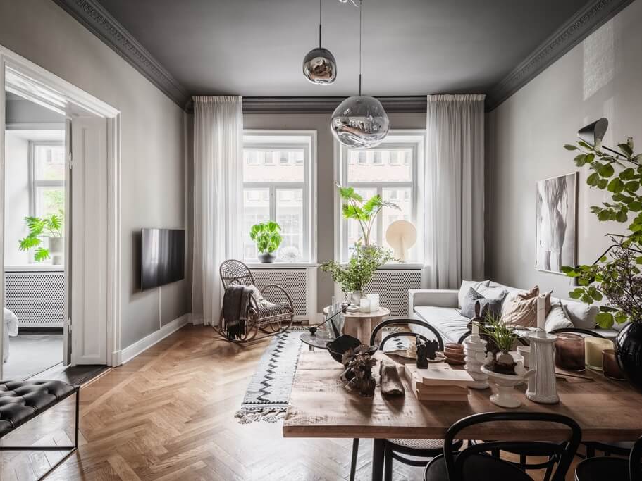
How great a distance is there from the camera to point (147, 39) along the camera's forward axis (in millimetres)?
3886

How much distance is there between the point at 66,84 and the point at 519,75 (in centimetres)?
457

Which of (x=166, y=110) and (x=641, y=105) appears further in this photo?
(x=166, y=110)

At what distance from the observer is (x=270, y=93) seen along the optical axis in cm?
532

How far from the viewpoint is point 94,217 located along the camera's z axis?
374 centimetres

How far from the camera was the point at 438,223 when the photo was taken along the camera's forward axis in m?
5.26

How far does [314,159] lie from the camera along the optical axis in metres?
5.55

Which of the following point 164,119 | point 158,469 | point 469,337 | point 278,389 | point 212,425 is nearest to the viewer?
point 469,337

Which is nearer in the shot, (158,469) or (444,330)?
(158,469)

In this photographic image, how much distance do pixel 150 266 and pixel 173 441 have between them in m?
2.28

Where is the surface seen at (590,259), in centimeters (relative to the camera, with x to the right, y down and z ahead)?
(230, 16, 330)

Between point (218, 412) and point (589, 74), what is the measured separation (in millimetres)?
4115

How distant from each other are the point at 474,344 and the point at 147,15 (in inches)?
147

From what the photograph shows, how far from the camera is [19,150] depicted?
217 inches

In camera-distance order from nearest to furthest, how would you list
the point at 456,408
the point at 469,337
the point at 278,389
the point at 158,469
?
the point at 456,408 < the point at 469,337 < the point at 158,469 < the point at 278,389

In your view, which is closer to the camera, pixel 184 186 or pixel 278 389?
pixel 278 389

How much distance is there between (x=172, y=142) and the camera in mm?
5137

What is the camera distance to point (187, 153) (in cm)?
558

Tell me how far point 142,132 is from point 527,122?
433cm

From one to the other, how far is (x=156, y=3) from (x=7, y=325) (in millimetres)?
3360

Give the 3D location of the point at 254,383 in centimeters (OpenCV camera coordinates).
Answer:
(-57, 122, 333)

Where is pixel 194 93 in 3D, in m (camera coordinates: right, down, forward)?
(-1.73, -2.03, 5.39)

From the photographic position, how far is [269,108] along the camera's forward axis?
555cm
